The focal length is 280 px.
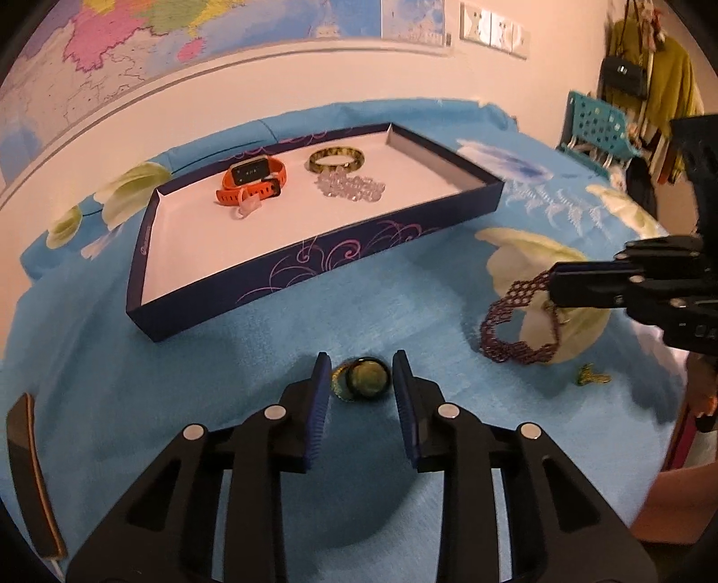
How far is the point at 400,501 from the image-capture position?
9.0 cm

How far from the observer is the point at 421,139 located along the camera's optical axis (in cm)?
27.7

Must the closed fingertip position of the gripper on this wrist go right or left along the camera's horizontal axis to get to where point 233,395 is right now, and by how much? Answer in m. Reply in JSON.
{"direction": "left", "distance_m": 0.064}

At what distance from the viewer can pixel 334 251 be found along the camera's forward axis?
16.7 cm

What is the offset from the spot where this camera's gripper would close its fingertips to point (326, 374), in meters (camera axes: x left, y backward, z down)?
(0.014, 0.024, -0.001)

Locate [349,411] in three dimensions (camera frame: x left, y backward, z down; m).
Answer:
(0.005, -0.119, 0.056)

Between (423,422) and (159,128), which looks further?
(159,128)

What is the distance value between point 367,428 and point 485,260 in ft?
0.457

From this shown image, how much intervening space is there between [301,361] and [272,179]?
171 millimetres

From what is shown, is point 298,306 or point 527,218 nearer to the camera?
point 298,306

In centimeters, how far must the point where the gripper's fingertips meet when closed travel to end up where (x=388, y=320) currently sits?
3.2

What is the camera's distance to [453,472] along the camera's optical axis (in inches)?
2.14

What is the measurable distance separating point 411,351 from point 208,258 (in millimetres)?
159

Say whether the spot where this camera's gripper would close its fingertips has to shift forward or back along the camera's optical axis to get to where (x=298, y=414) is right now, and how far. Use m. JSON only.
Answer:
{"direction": "back", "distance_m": 0.050}

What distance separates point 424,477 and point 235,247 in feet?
0.635

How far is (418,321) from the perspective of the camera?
0.496 ft

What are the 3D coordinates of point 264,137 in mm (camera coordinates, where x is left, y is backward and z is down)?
(128, -313, -203)

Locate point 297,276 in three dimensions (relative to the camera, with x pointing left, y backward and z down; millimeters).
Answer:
(39, -166, -8)

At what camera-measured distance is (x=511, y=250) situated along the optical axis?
190mm

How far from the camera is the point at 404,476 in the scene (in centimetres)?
9.7

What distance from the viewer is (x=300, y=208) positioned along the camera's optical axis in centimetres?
22.5

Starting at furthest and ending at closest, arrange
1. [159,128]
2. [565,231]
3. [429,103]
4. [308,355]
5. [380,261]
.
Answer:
[429,103]
[159,128]
[565,231]
[380,261]
[308,355]

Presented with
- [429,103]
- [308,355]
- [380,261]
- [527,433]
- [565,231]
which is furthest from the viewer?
[429,103]

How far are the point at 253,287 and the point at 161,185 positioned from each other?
20.0 cm

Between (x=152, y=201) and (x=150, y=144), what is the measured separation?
134 mm

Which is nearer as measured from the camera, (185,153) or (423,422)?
(423,422)

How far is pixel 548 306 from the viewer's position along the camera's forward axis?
0.156 meters
